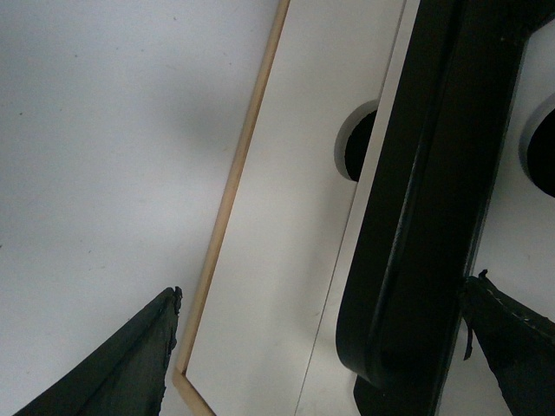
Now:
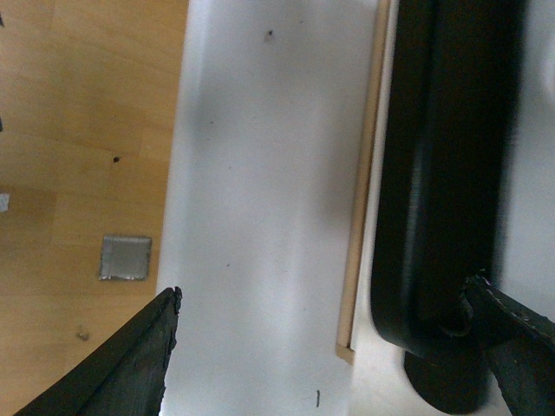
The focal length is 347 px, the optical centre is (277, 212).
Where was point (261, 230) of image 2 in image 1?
[73, 208]
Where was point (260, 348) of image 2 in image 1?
[50, 363]
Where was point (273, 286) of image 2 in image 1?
[83, 283]
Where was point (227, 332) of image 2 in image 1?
out of view
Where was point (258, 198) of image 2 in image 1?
[75, 167]
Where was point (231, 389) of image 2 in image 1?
out of view
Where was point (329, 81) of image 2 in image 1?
[209, 44]
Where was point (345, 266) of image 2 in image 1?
[200, 271]
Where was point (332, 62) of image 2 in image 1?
[216, 22]
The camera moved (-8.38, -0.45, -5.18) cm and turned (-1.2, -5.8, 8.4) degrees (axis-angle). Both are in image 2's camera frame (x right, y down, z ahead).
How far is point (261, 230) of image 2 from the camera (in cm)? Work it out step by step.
In image 1: (73, 208)
Lens distortion: small
Corrected for the turn = (73, 208) rotated by (1.2, 5.8, -8.4) degrees = (119, 227)
Disparity in x = 119 - 261 = -142 px
Pixels from centre = 119 - 277 = -158 px
Depth = (focal length * move right - pixels from centre * move ahead) / disparity = (347 * (-8.38) - (-158) * (-5.18)) / (-142) = (-2907.86 - 818.44) / (-142) = -3726.3 / (-142) = 26.2 cm
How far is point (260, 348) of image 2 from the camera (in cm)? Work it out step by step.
In image 1: (50, 363)
Lens distortion: small
Corrected for the turn = (50, 363) rotated by (1.2, 5.8, -8.4) degrees = (121, 374)
Disparity in x = 121 - 260 = -139 px
Pixels from centre = 121 - 277 = -156 px
Depth = (focal length * move right - pixels from centre * move ahead) / disparity = (347 * (-8.38) - (-156) * (-5.18)) / (-139) = (-2907.86 - 808.08) / (-139) = -3715.94 / (-139) = 26.7 cm
